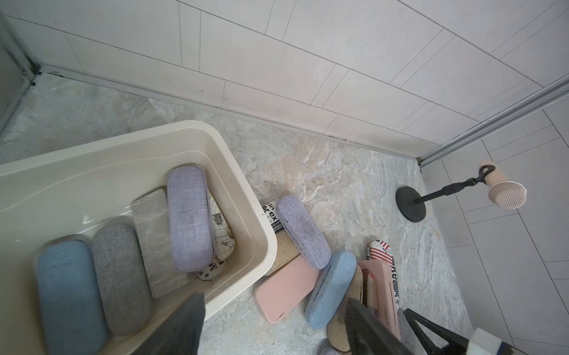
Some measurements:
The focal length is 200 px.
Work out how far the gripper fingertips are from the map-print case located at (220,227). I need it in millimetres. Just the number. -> 269
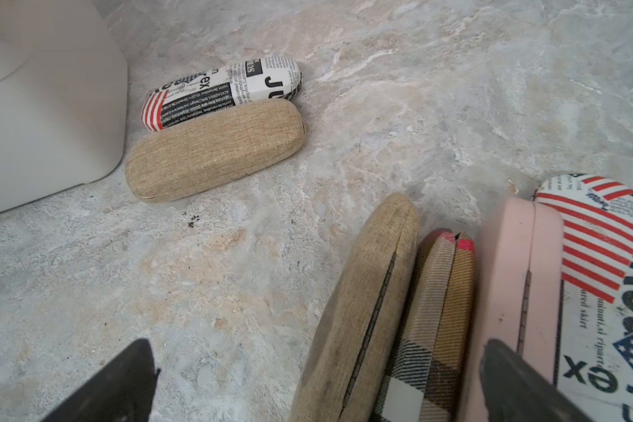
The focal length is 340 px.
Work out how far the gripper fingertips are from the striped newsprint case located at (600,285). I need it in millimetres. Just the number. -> 185
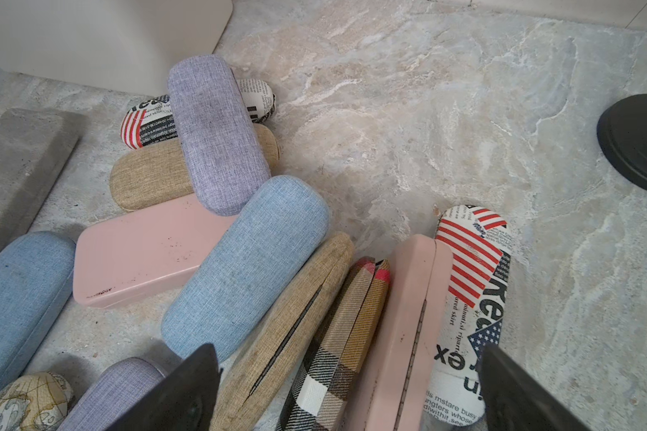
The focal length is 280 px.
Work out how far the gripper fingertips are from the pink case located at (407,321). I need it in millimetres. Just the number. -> 96
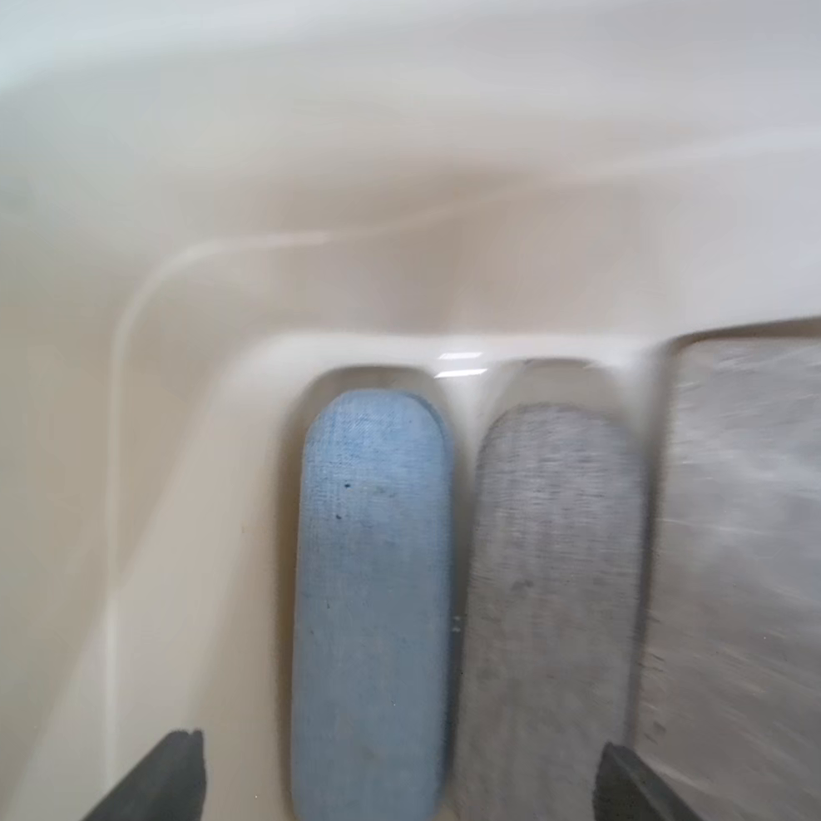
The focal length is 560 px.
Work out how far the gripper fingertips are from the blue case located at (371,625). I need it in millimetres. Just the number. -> 107
